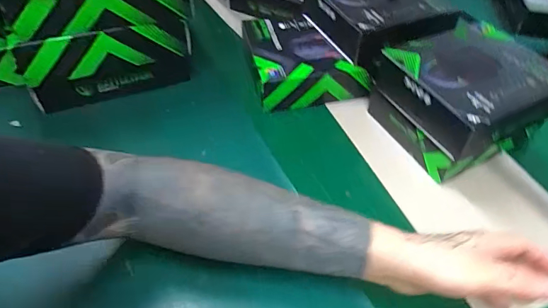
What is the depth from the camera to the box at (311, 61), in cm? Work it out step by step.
Opposite edges: (253, 73), (368, 73)
True size parallel to the image plane ≈ 17.4 cm
Size in the image = 368 - 253 = 115 px
Focal length ≈ 410 px
Distance from the camera = focal length * true size / size in the image = 410 * 17.4 / 115 = 62.0 cm
